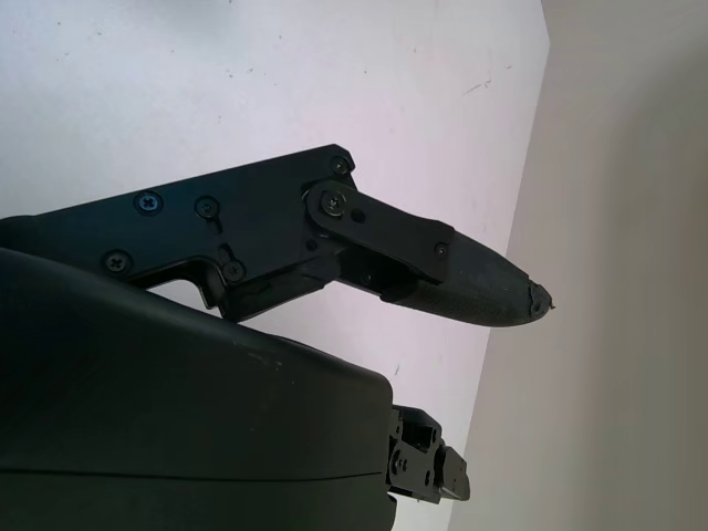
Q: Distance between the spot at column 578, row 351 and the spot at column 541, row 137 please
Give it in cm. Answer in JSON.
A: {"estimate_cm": 32.7}
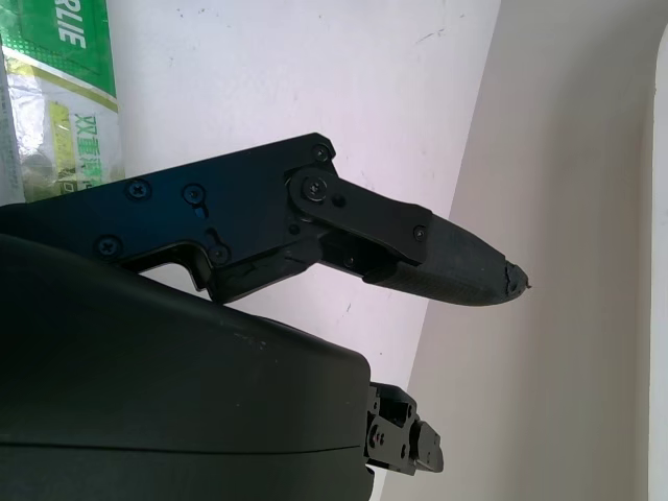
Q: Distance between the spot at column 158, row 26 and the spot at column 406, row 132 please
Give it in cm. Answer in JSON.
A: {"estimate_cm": 29.2}
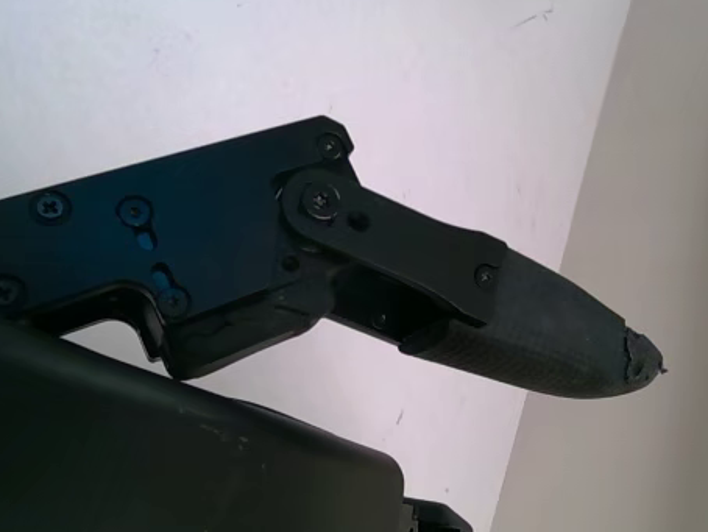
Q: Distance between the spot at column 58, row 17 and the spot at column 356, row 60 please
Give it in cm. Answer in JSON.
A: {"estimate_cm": 15.3}
